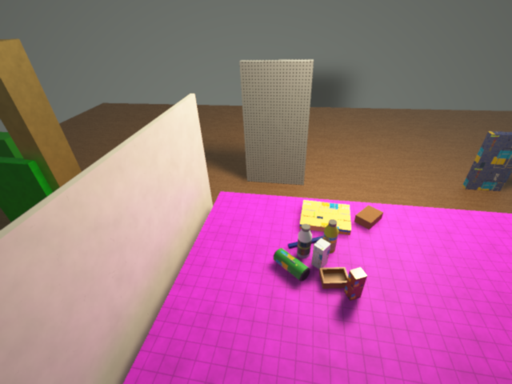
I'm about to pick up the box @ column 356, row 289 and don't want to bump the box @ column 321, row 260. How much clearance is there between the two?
Roughly 11 centimetres.
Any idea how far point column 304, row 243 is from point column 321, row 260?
Roughly 8 centimetres.
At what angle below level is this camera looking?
Roughly 35°.
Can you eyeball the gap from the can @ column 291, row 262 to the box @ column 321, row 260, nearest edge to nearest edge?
Roughly 4 centimetres.
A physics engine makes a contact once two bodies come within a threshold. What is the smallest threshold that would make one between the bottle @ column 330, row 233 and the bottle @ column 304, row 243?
Roughly 5 centimetres.
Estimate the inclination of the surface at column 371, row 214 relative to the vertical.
Roughly 90°.
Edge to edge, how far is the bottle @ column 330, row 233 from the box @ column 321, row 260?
Roughly 4 centimetres.
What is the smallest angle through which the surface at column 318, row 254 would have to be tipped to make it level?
Roughly 90°.
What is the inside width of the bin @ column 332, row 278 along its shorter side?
Roughly 5 centimetres.
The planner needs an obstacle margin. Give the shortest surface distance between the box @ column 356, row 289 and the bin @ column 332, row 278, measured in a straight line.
Roughly 1 centimetre.
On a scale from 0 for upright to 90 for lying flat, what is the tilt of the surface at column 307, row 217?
Roughly 90°.
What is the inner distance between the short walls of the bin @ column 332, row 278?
Roughly 8 centimetres.
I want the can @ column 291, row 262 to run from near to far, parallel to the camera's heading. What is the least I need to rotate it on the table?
Roughly 41°.
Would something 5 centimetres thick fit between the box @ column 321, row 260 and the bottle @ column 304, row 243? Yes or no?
No.
